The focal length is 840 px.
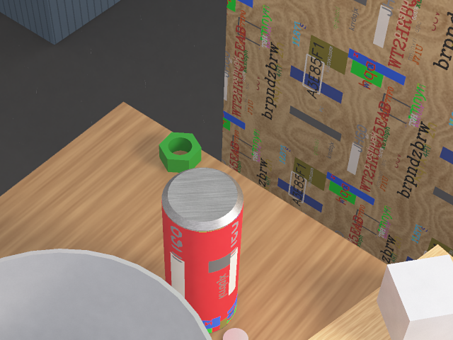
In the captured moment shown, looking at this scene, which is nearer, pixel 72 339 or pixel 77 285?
pixel 77 285

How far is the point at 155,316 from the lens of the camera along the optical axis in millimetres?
546

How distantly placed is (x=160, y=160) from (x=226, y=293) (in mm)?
185

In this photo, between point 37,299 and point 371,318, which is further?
point 371,318

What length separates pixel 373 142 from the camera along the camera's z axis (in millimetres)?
852

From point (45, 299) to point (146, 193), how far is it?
0.565 feet

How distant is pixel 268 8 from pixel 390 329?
36.0 centimetres

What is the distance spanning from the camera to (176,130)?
159.2 cm

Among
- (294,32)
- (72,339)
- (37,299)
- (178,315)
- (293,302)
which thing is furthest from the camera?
(294,32)

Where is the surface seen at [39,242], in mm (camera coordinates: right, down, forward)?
(-150, 58, 673)

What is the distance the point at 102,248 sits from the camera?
671 mm

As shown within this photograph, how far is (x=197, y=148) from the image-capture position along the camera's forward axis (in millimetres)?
723

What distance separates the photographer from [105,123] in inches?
30.05

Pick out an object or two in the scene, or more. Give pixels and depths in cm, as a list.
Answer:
- nut (180, 144): 73.8 cm

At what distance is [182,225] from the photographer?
1.720ft

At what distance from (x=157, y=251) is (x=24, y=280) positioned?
151mm

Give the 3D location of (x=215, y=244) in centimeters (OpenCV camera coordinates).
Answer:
(-0.7, 4.8, 53.6)

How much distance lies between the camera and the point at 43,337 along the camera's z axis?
0.591 meters
